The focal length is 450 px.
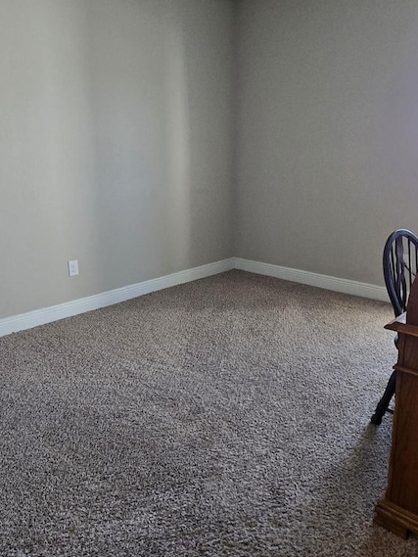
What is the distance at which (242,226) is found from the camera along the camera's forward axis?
4534mm

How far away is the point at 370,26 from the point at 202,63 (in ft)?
4.72

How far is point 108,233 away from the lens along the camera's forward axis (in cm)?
355

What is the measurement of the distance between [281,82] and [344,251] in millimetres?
1598

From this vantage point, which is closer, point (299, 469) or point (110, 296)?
point (299, 469)

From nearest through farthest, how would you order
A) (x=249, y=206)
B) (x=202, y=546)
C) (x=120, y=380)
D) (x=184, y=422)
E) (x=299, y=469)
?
(x=202, y=546) → (x=299, y=469) → (x=184, y=422) → (x=120, y=380) → (x=249, y=206)

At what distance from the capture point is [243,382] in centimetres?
246

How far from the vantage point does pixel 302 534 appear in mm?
1500

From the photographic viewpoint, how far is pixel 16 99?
9.38 feet

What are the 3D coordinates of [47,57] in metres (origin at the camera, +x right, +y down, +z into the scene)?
(-1.07, -1.48, 2.95)

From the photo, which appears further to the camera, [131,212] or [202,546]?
[131,212]

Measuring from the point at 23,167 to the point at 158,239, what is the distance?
1273 millimetres

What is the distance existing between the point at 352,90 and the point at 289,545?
3219 millimetres

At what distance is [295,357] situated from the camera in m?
2.71

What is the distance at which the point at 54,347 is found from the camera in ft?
9.62

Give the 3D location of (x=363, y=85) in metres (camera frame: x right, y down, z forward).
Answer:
(1.22, -1.53, 3.40)

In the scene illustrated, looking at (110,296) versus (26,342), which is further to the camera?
(110,296)

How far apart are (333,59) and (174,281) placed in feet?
7.62

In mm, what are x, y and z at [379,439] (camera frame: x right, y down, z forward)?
(734, 686, 1950)

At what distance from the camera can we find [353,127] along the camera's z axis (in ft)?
11.6

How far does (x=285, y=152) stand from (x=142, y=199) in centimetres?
137

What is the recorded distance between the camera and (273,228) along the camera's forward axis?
14.0 ft

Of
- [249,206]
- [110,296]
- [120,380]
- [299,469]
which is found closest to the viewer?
[299,469]
